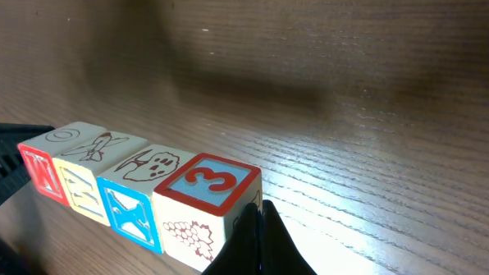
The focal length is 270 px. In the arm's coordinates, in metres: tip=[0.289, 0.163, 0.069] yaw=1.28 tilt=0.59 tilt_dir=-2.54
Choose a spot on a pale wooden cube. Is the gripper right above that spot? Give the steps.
Pale wooden cube: at (202, 196)
Where the gripper would land: (311, 174)
Error right in the picture ≈ -0.015 m
Error up in the picture ≈ 0.010 m (measured in the arm's xy plane; from this camera angle, the point appears below the landing spot)
Picture right, in the arm's axes = (cos(yaw), sin(yaw)) = (cos(1.28), sin(1.28)) = (0.287, 0.958)
Picture up, in the arm's axes = (-sin(yaw), cos(yaw)) = (-0.958, 0.287)
Move = error right × picture right + error up × picture up = -0.015 × (0.287, 0.958) + 0.010 × (-0.958, 0.287) = (-0.014, -0.011) m
Target = tip + move = (0.289, 0.163) + (-0.014, -0.011) = (0.275, 0.152) m
Length of the move = √((-0.014)² + (-0.011)²) = 0.018 m
Lined up (within 0.02 m)? 0.018 < 0.02, so yes
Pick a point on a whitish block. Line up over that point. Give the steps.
Whitish block: at (127, 183)
Where the gripper would land: (311, 174)
Error right in the picture ≈ -0.047 m
Error up in the picture ≈ 0.012 m (measured in the arm's xy plane; from this camera angle, the point appears below the landing spot)
Picture right, in the arm's axes = (cos(yaw), sin(yaw)) = (cos(1.28), sin(1.28)) = (0.287, 0.958)
Picture up, in the arm's axes = (-sin(yaw), cos(yaw)) = (-0.958, 0.287)
Move = error right × picture right + error up × picture up = -0.047 × (0.287, 0.958) + 0.012 × (-0.958, 0.287) = (-0.025, -0.042) m
Target = tip + move = (0.289, 0.163) + (-0.025, -0.042) = (0.264, 0.121) m
Length of the move = √((-0.025)² + (-0.042)²) = 0.049 m
Lined up before moving (within 0.02 m)? 0.049 ≥ 0.02, so no
